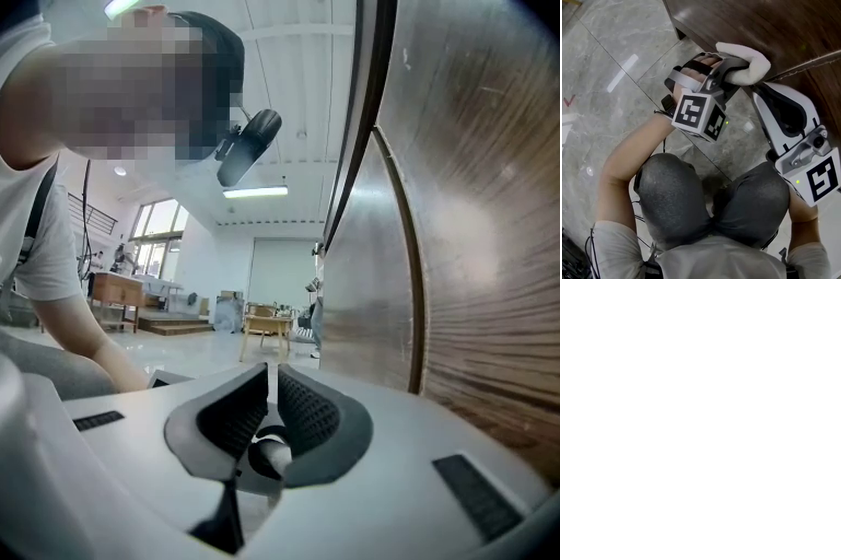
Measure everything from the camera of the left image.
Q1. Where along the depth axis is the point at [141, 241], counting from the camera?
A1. 5812 mm.

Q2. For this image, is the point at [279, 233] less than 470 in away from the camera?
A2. Yes.

